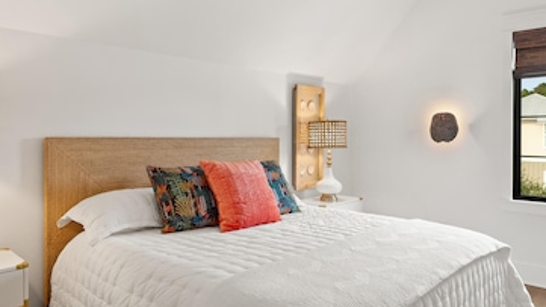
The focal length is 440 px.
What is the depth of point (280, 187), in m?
3.119
